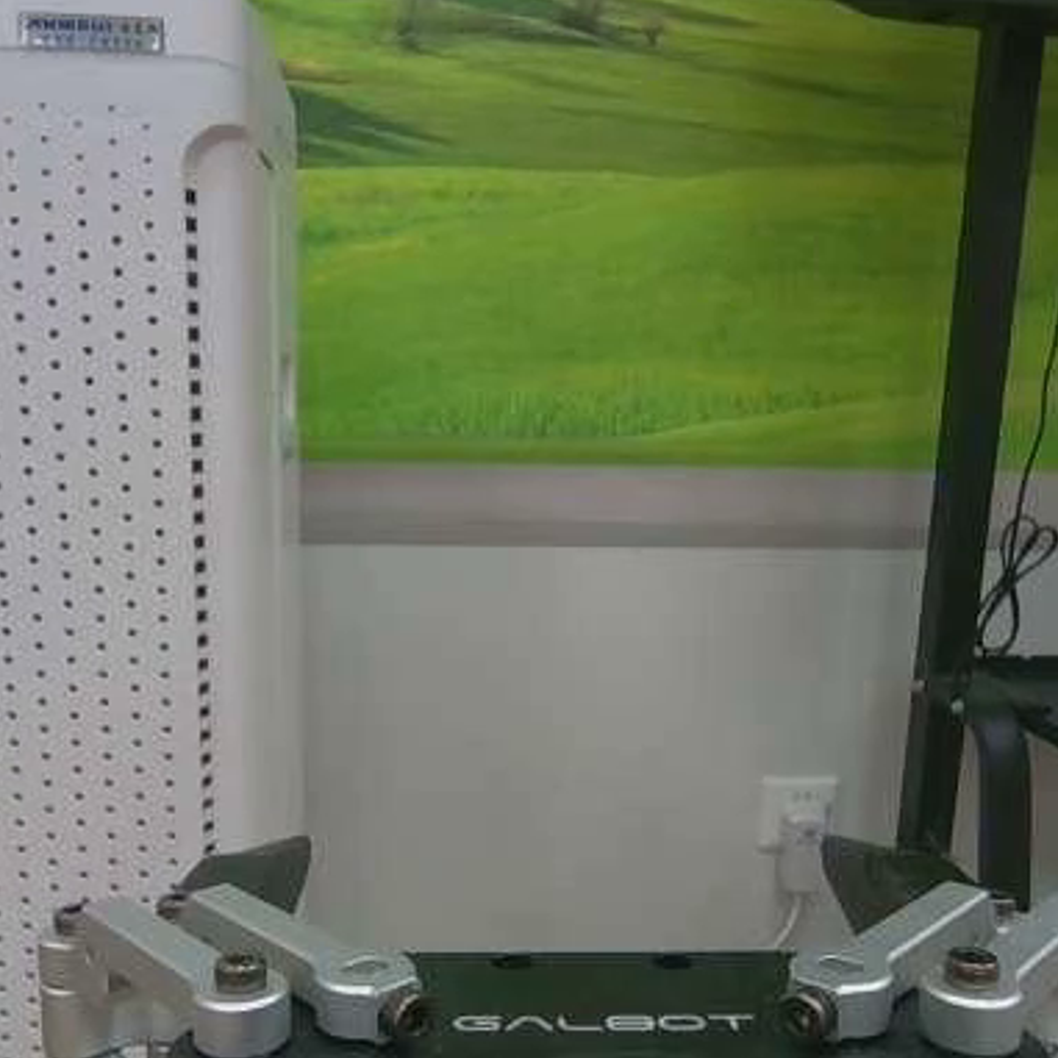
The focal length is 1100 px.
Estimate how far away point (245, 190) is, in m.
0.579
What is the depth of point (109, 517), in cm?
57.8
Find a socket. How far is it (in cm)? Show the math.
Position in the image: (790, 798)
Edge pixels: (759, 813), (831, 813)
Size in pixels = 831 − 759 = 72 px
Real size ≈ 7.9 cm
Depth = focal length × real size / size in pixels = 1100 × 7.9 / 72 = 120.7 cm
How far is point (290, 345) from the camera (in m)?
0.824
